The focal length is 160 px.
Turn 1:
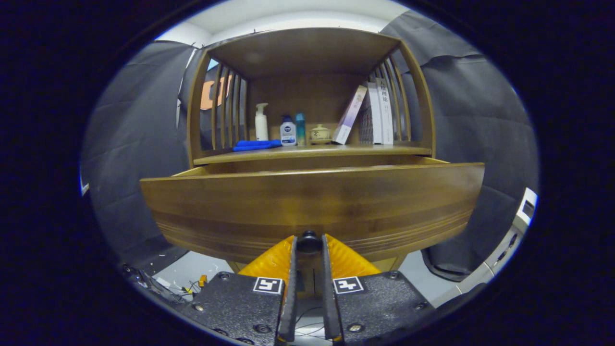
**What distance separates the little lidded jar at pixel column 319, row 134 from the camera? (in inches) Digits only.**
20.7

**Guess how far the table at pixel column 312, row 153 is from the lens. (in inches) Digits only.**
10.9

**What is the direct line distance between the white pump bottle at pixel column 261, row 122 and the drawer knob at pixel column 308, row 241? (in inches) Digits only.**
20.8

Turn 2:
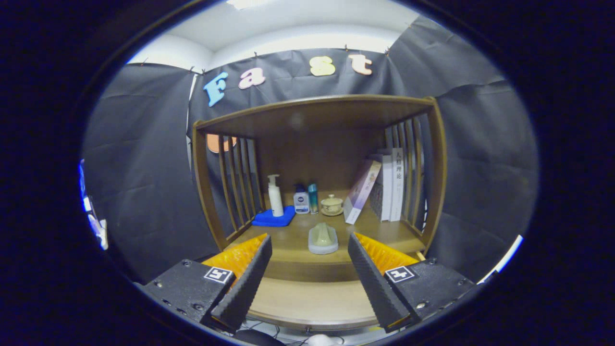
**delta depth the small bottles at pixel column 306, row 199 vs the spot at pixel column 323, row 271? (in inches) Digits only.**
11.4

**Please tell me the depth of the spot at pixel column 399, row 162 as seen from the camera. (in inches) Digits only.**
16.4

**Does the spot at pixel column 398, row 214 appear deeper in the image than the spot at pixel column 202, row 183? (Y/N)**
Y

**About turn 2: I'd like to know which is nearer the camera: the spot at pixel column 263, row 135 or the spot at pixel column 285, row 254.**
spot at pixel column 285, row 254

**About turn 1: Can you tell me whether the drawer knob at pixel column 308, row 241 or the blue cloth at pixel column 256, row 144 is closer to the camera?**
drawer knob

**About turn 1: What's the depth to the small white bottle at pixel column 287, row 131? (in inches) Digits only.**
22.4

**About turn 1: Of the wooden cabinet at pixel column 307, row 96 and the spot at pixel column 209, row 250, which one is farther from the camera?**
wooden cabinet at pixel column 307, row 96

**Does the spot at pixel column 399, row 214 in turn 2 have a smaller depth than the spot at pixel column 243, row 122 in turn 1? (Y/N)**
Y

